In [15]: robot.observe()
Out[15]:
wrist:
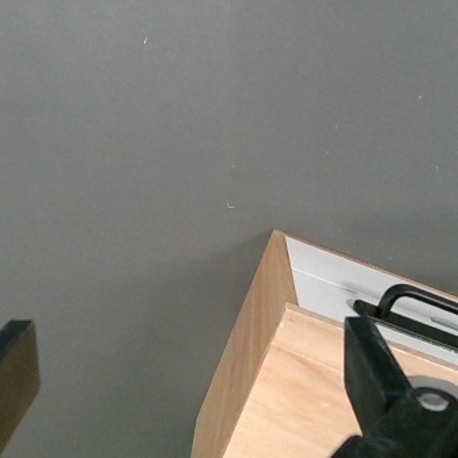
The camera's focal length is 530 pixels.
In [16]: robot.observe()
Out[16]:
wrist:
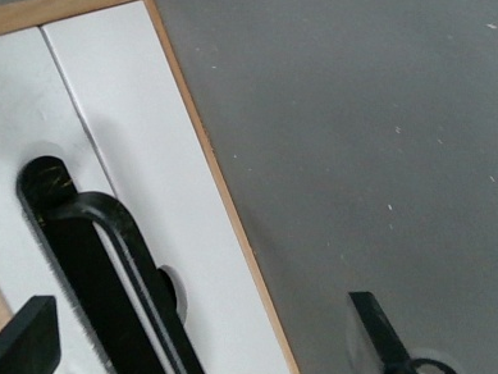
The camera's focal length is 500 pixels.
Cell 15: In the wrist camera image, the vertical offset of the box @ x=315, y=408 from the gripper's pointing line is 15 cm down.
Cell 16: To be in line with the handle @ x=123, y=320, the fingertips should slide 4 cm to the left.
